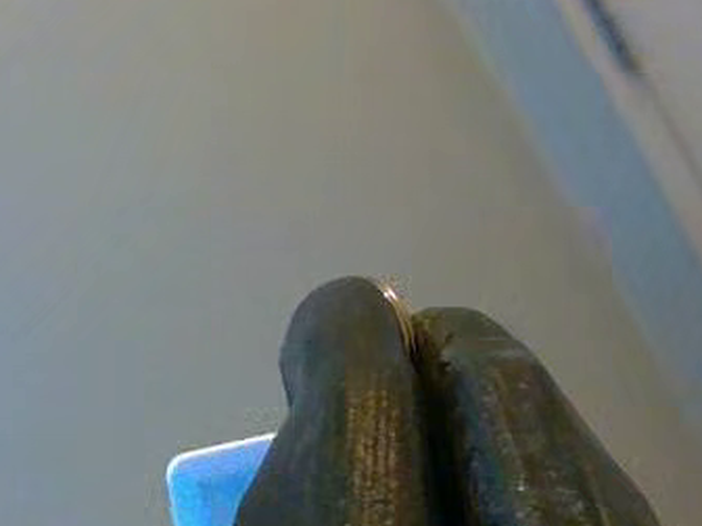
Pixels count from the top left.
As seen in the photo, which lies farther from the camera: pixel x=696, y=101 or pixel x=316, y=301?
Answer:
pixel x=696, y=101
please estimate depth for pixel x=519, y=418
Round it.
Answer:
~7cm
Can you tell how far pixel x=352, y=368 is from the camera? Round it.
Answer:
~7cm
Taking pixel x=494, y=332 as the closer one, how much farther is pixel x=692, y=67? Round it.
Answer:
~84cm
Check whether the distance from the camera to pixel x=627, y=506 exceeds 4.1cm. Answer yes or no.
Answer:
yes
